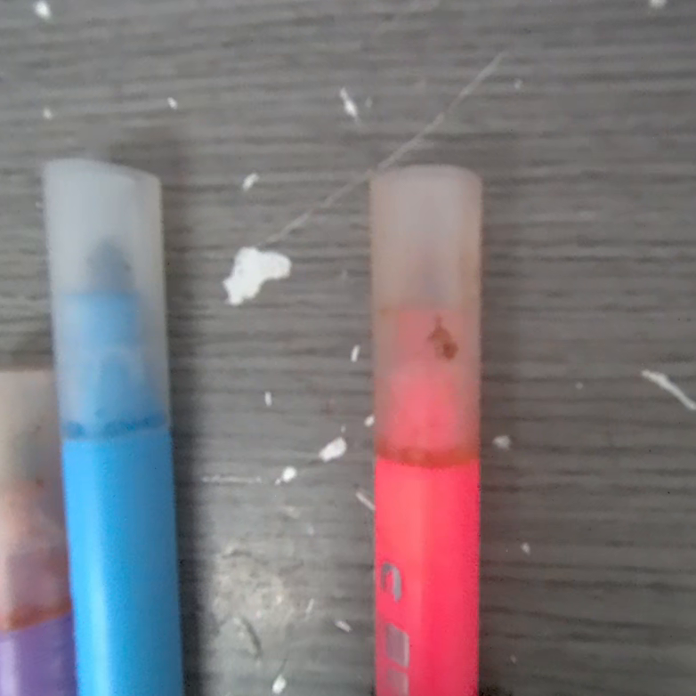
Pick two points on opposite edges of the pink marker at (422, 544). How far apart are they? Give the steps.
Real size ≈ 1.4 cm
Edge pixels: (376, 544), (478, 544)
Size in the image = 478 − 376 = 102 px
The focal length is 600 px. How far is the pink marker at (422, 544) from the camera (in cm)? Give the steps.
Depth = focal length × real size / size in the image = 600 × 1.4 / 102 = 8.2 cm
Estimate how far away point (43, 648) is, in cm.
9.2
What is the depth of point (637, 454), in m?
0.09
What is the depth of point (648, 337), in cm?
8.8
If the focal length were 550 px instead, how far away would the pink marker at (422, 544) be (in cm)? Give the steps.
Depth = focal length × real size / size in the image = 550 × 1.4 / 102 = 7.5 cm
